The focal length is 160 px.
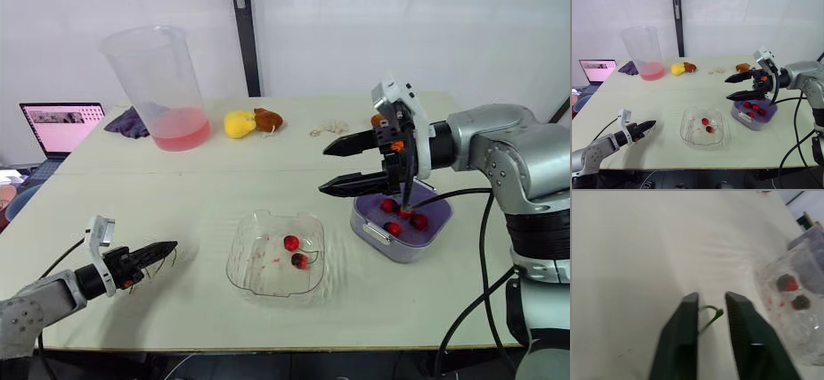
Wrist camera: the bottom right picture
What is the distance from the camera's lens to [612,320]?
0.094 m

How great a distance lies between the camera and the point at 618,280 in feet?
0.351

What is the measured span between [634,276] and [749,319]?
3.44 inches

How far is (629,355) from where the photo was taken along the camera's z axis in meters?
0.090

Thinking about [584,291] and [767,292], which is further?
[767,292]

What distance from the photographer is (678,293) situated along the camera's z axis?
0.430ft

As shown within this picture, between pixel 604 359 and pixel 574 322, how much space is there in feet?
0.085

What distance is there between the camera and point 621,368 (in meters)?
0.086

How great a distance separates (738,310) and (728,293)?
21 millimetres

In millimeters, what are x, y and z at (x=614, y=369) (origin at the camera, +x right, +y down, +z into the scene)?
(-46, 46, 84)

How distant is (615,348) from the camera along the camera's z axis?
0.088 m

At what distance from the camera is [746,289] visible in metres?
0.203

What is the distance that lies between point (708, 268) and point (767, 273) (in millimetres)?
132

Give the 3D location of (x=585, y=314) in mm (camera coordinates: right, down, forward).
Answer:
(-65, 16, 87)

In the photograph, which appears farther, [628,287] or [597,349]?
[628,287]

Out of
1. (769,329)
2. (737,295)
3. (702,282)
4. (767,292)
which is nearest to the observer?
(769,329)

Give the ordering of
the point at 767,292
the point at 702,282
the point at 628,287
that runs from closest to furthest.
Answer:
1. the point at 628,287
2. the point at 702,282
3. the point at 767,292

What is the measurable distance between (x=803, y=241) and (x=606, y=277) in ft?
1.404

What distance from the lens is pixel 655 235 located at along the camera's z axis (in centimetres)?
14.5

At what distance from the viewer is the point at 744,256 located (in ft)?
0.775

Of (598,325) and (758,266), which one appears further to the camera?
(758,266)

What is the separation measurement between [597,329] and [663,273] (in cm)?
6.4

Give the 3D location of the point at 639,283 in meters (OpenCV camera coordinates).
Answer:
(-0.044, -0.002, 0.115)
